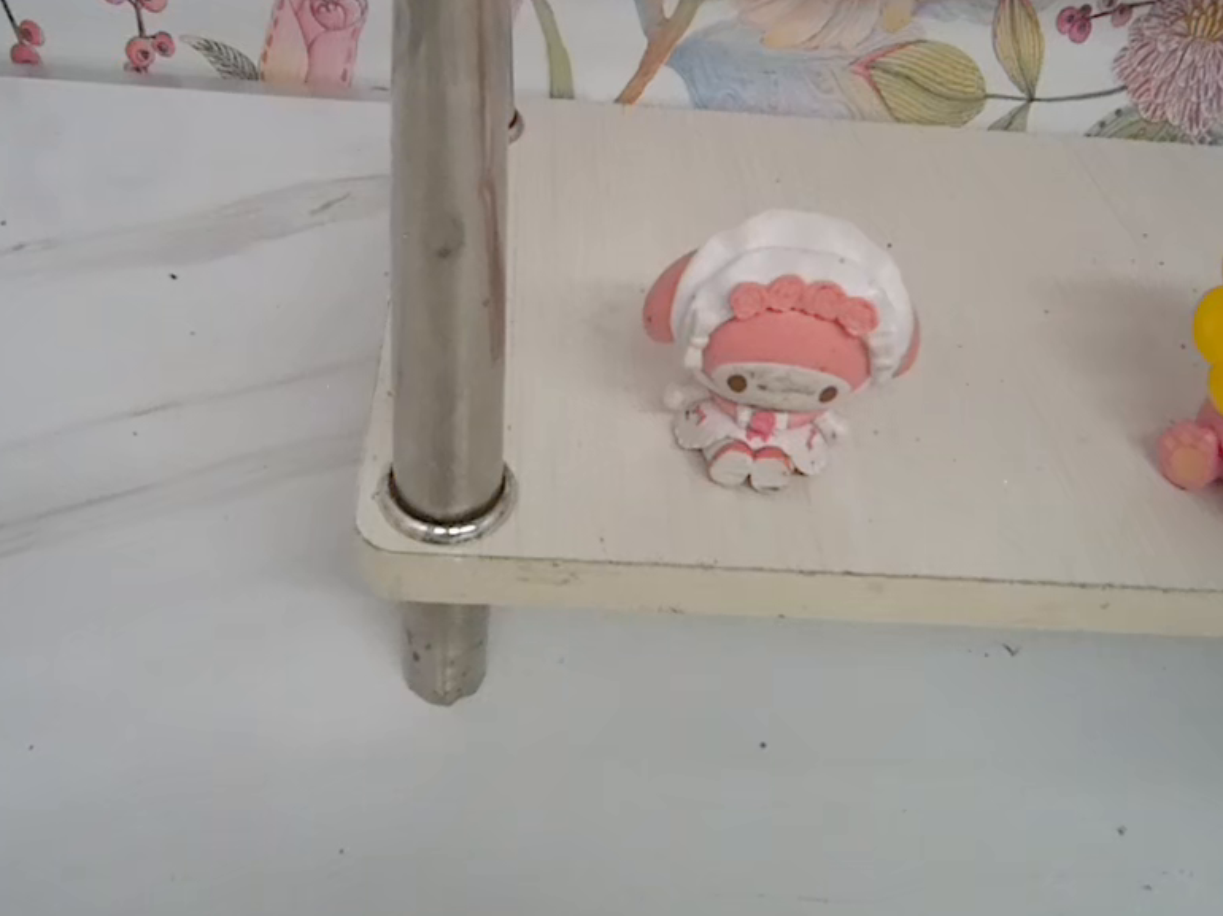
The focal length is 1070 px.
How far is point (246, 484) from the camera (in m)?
0.33
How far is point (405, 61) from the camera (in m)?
0.17
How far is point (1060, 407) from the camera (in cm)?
28.1
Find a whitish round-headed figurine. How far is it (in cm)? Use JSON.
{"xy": [785, 311], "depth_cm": 21.9}
